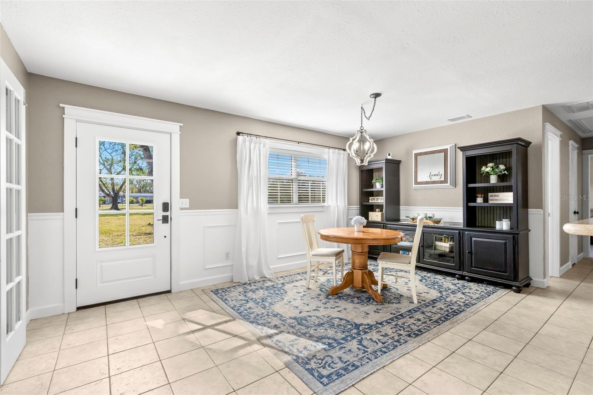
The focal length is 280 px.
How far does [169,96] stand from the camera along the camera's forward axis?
358 centimetres

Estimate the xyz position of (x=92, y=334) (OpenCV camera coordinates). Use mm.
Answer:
(-1834, 1231, 2557)

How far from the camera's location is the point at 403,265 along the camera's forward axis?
130 inches

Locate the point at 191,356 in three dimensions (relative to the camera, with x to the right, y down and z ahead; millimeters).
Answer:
(-810, 1222, 2184)

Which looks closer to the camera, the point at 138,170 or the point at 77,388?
the point at 77,388

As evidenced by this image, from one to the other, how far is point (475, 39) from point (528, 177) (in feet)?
8.75

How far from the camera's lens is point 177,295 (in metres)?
3.59

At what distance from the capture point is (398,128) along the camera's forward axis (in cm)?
514

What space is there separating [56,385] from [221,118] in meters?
3.36

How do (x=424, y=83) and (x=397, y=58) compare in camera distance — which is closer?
(x=397, y=58)

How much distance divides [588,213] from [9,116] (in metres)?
8.74

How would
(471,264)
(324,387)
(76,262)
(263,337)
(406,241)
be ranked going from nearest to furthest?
(324,387)
(263,337)
(76,262)
(471,264)
(406,241)

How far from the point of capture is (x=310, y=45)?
240 cm

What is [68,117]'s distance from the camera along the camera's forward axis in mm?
3047

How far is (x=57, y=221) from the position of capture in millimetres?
3008

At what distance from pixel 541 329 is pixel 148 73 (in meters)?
4.53

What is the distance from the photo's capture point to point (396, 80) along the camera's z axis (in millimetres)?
3102

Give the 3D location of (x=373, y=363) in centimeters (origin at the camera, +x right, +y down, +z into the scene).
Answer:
(56, 121, 207)

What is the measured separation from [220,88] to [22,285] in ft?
8.58

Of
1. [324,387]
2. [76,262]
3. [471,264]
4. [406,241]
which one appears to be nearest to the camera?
[324,387]

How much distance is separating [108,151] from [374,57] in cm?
308

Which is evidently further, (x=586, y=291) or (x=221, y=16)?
(x=586, y=291)

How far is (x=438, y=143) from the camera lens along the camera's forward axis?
4992mm
